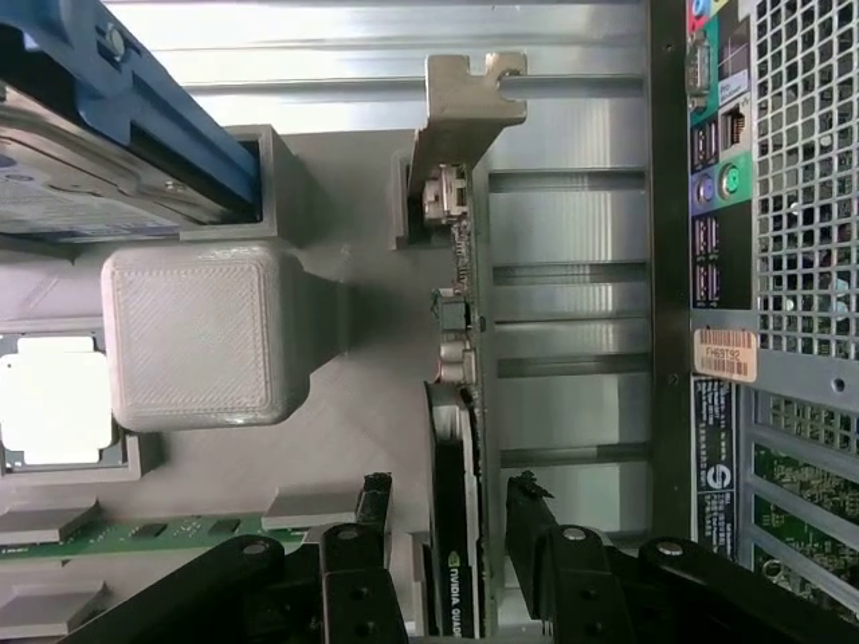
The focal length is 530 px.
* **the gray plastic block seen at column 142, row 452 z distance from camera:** 20.7 cm
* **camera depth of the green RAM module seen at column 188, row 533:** 20.3 cm
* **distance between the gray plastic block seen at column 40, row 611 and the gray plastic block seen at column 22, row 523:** 3.7 cm
